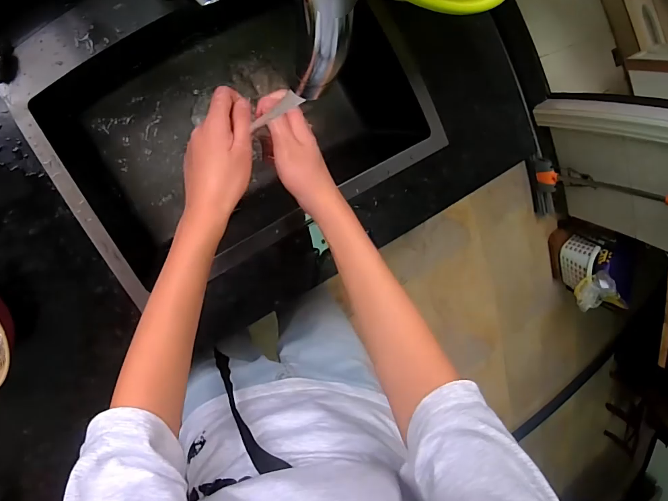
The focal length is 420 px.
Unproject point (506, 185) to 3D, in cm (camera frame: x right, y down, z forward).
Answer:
(78.8, -30.3, 174.2)

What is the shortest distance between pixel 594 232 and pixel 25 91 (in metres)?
2.048

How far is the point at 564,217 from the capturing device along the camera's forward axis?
181.5 cm

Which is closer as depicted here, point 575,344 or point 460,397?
point 460,397

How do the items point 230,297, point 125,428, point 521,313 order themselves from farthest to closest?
1. point 521,313
2. point 230,297
3. point 125,428

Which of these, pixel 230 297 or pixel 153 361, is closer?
pixel 153 361

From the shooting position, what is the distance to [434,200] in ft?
2.014

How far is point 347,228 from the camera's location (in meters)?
0.417

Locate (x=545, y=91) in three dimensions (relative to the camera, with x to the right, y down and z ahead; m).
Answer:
(0.966, -0.707, 1.566)

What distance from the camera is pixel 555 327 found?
6.839 feet

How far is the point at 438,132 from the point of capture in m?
0.584

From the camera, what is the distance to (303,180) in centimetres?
41.2

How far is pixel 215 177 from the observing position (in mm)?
378

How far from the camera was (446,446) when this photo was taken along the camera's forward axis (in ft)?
1.029

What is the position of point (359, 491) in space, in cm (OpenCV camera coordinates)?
(3.1, 19.8, 30.7)

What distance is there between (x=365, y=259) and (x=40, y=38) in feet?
1.507

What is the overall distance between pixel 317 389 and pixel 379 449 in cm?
13.1

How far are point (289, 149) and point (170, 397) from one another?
264mm

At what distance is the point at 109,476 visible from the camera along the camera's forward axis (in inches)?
10.14

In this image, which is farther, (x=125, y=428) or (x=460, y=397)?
(x=460, y=397)

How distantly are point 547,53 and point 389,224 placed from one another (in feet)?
4.883

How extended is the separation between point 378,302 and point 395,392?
90mm

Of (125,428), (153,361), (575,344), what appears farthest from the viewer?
(575,344)
